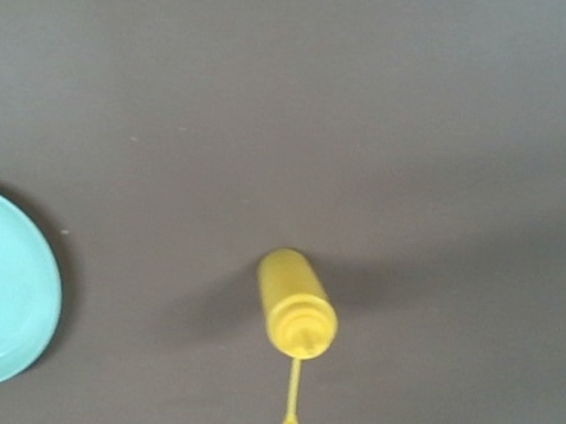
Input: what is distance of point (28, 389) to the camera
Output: Roughly 0.548m
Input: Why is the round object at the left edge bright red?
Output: The round object at the left edge is not red; it is light turquoise.
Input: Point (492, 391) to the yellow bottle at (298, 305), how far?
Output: Roughly 0.291m
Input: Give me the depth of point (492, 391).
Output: Roughly 0.590m
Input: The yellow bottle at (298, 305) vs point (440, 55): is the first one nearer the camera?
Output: Yes
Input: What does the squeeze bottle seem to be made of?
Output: Plastic
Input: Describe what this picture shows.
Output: A yellow squeeze bottle with its cap attached by a strap stands on a plain grey-brown surface, with part of a round light turquoise object at the left edge.
